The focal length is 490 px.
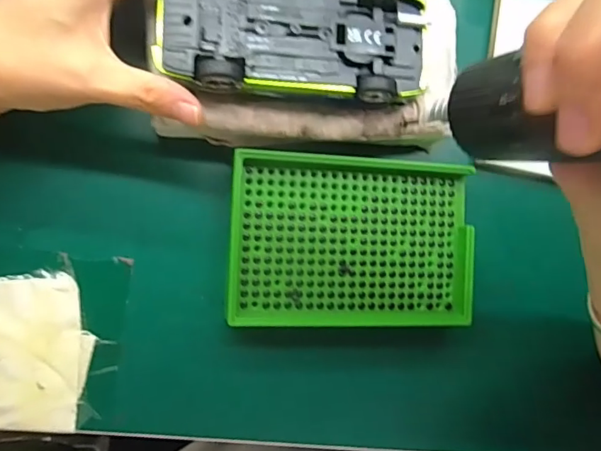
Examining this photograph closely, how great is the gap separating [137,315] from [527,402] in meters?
0.250

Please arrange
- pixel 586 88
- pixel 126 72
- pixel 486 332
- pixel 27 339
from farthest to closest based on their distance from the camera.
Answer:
pixel 486 332 → pixel 27 339 → pixel 126 72 → pixel 586 88

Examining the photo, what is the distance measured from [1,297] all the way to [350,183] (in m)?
0.189

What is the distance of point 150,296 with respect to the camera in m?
0.263

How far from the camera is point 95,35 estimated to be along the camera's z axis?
8.19 inches

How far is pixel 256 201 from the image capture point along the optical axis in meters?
0.264

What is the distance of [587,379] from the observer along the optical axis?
0.310 metres

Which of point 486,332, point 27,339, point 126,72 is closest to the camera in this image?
point 126,72

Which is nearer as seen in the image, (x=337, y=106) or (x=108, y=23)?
(x=108, y=23)

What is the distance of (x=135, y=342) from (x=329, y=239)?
118 mm

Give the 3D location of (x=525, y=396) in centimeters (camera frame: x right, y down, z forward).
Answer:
(14.7, 11.1, 32.0)

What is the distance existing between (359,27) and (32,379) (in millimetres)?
236

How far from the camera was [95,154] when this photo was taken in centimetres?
25.3

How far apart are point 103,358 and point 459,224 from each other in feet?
0.692

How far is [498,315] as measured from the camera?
0.318 m

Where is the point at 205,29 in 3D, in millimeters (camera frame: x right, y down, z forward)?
(-42, -87, 219)

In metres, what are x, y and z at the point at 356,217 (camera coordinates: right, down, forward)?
(0.032, -0.005, 0.275)

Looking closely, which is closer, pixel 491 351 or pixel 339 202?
pixel 339 202

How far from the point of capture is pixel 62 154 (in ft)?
0.821

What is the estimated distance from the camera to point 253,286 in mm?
263

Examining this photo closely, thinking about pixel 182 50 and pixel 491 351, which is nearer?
pixel 182 50

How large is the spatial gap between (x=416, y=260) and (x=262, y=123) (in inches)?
4.63

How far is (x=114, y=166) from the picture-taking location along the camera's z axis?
25.7 cm
